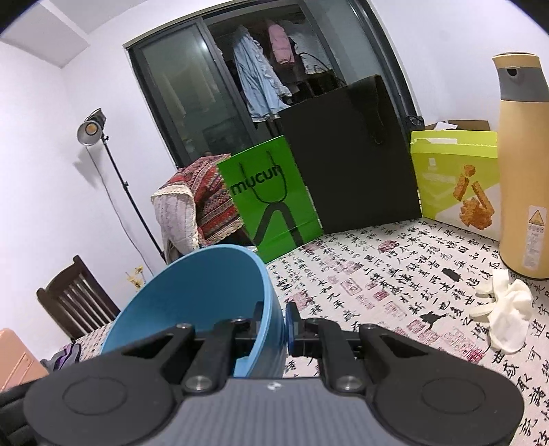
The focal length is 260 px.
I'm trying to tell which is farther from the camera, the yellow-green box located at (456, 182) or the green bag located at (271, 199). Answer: the green bag
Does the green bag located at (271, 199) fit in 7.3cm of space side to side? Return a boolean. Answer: false
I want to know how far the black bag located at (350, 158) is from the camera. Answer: approximately 52.6cm
